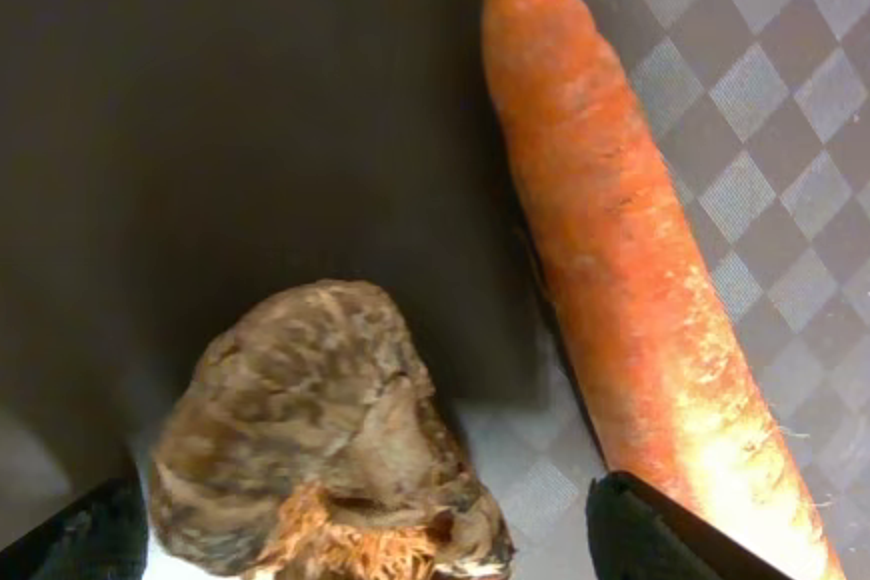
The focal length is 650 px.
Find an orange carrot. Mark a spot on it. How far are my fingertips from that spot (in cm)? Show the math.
Where the fingertips would meet: at (362, 509), depth ≈ 9.5 cm
Orange carrot: at (687, 429), depth ≈ 9.5 cm
Ahead = object depth - fingertip depth = 9.5 - 9.5 = 0.0 cm
Right of the fingertips ≈ 4.7 cm
Down from the fingertips ≈ -1.2 cm
Straight-line distance = √(ahead² + right² + down²) = √(0.0² + 4.7² + (-1.2)²) = 4.9 cm
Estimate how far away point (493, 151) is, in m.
0.099
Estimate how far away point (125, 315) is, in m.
0.090
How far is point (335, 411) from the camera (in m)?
0.082
